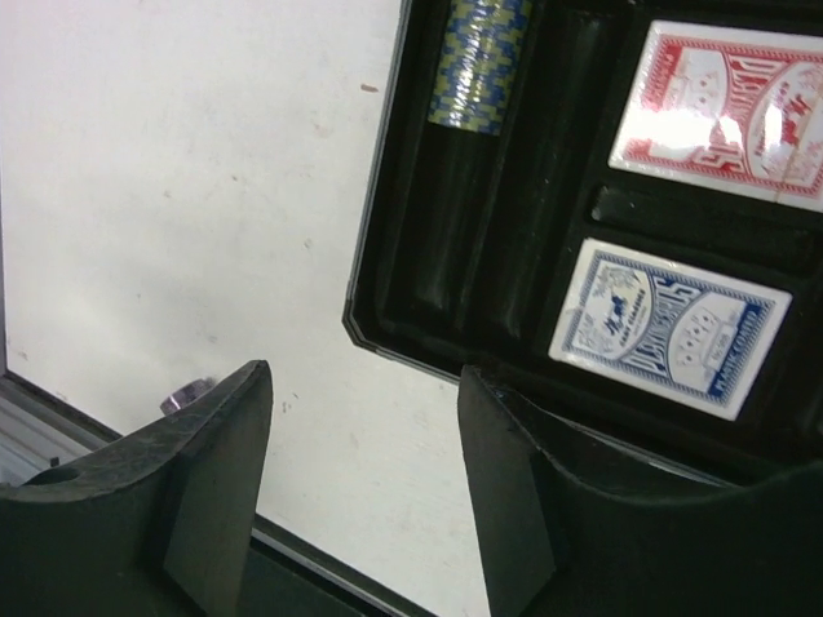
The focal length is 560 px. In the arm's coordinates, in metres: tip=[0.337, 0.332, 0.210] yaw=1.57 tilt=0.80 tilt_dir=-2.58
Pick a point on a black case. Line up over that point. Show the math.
Black case: at (501, 198)
Going straight down, the gripper lands at: (524, 275)
Error right in the image ≈ -0.014 m
Error up in the image ≈ 0.042 m
Image right, in the arm's axes = (cos(yaw), sin(yaw)) = (cos(1.57), sin(1.57)) = (0.001, 1.000)
Image up, in the arm's axes = (-sin(yaw), cos(yaw)) = (-1.000, 0.001)
Move = error right × image right + error up × image up = -0.014 × (0.001, 1.000) + 0.042 × (-1.000, 0.001) = (-0.042, -0.014) m
Goal = tip + move = (0.337, 0.332) + (-0.042, -0.014) = (0.295, 0.318) m
Length of the move = √((-0.042)² + (-0.014)²) = 0.044 m
Lined up already (within 0.02 m)? 0.044 ≥ 0.02, so no
